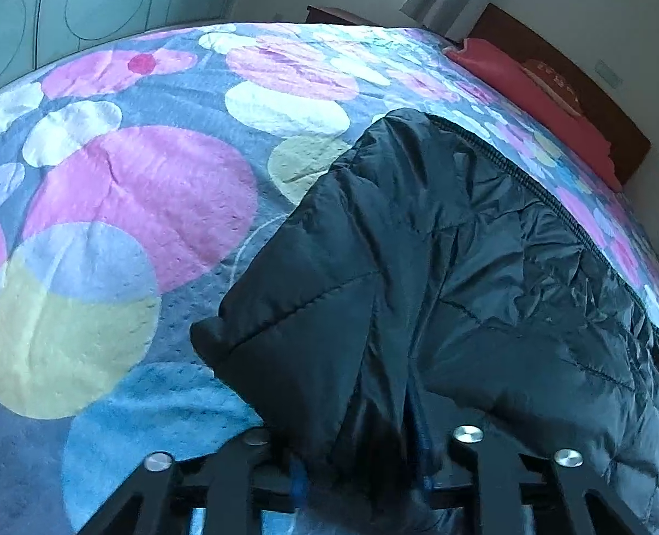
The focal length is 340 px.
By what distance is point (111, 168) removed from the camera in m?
0.194

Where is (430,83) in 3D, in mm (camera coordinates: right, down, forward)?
(201, -391, 605)

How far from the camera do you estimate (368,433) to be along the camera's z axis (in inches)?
3.54

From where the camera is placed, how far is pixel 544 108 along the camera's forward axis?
999 mm

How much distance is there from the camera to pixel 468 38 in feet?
4.001

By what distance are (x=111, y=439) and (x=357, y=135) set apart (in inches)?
12.35

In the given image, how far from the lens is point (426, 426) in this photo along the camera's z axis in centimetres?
7.7

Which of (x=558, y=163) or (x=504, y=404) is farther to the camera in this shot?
(x=558, y=163)

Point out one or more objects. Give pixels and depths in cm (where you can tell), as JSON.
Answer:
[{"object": "folded-over sleeve", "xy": [316, 317], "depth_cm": 10.4}, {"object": "bedspread", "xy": [130, 208], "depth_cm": 18.3}, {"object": "black quilted puffer jacket", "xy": [496, 274]}, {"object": "red pillow", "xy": [534, 88], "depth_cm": 101.1}, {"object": "wooden headboard", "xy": [605, 110], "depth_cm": 109.4}]

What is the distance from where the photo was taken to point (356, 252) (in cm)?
13.4

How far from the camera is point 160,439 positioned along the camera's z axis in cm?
11.7

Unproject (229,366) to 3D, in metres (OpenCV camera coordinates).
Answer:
(-0.032, 0.030, 0.098)

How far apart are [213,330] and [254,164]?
0.551 feet

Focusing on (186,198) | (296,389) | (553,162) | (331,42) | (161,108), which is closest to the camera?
(296,389)

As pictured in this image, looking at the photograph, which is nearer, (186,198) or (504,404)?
(504,404)

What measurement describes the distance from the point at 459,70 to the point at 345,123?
3.145 ft

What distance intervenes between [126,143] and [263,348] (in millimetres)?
218

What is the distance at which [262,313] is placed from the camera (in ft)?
0.342
